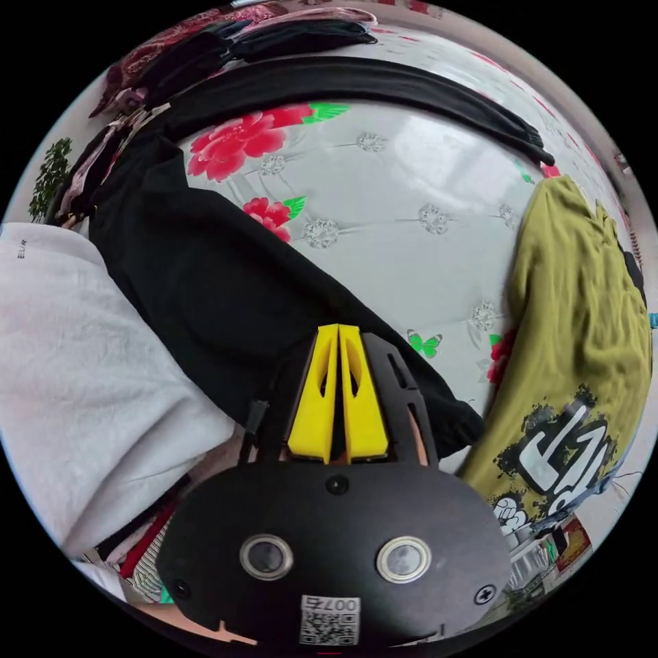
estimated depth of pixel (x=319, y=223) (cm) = 18
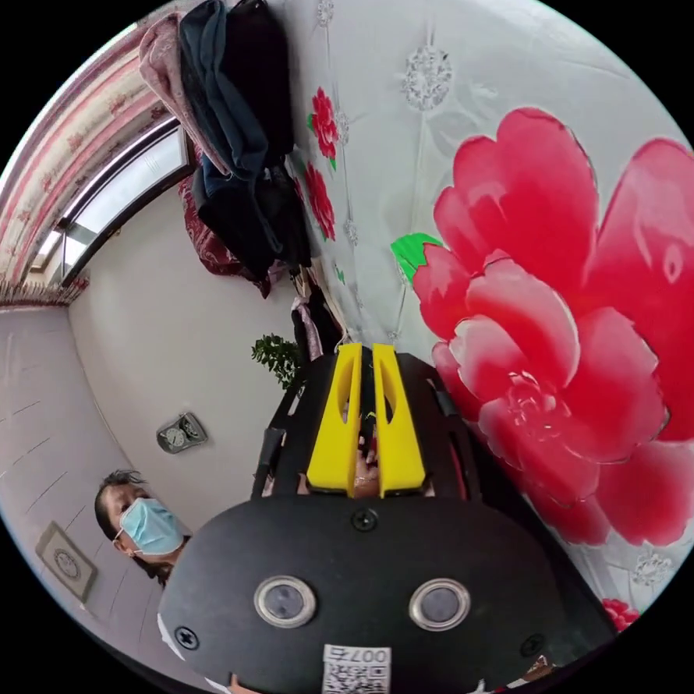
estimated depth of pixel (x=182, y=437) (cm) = 145
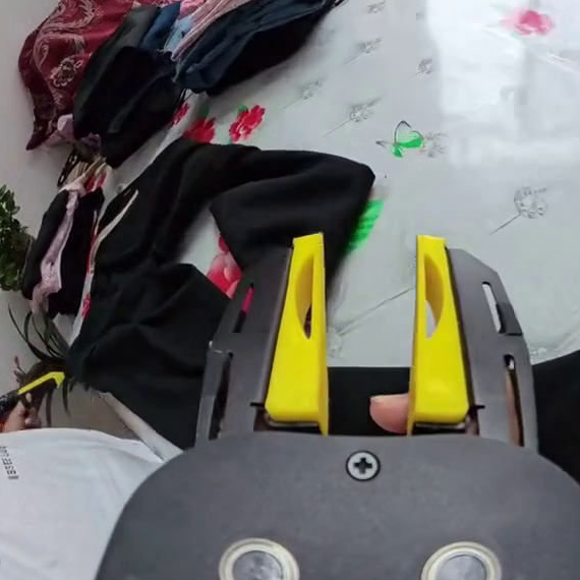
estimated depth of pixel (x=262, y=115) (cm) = 43
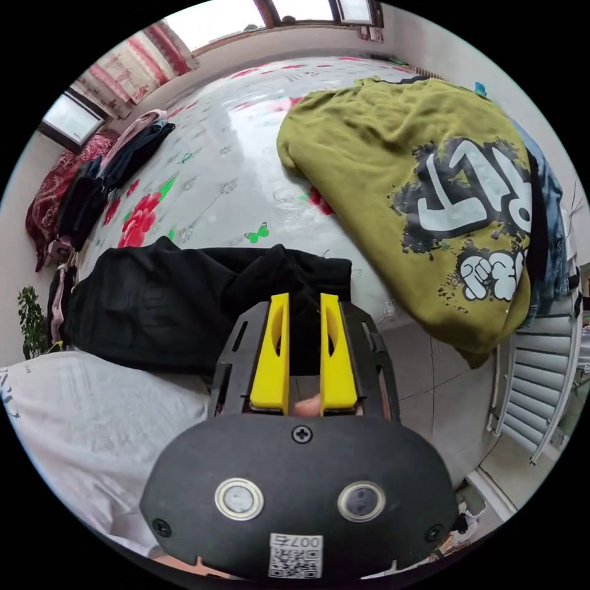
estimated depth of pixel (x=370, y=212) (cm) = 20
